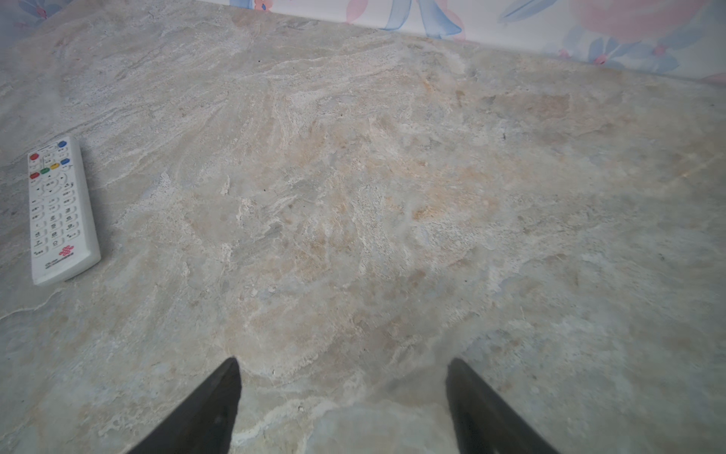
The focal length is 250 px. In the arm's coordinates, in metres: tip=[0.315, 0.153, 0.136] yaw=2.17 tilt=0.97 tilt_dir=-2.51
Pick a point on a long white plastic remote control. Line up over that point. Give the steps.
Long white plastic remote control: pixel (64, 241)
Spot straight below the gripper: (348, 374)
Error right in the image ≈ -0.269 m
Error up in the image ≈ 0.106 m
Image right, in the arm's axes = (cos(yaw), sin(yaw)) = (cos(2.17), sin(2.17)) = (-0.564, 0.826)
Image up, in the arm's axes = (-sin(yaw), cos(yaw)) = (-0.826, -0.564)
Move = error right × image right + error up × image up = -0.269 × (-0.564, 0.826) + 0.106 × (-0.826, -0.564) = (0.064, -0.282) m
New position = tip + move = (0.315, 0.153) + (0.064, -0.282) = (0.379, -0.129) m
Distance to move = √(0.064² + (-0.282)²) = 0.289 m
Lined up already (within 0.02 m)? 0.289 ≥ 0.02, so no
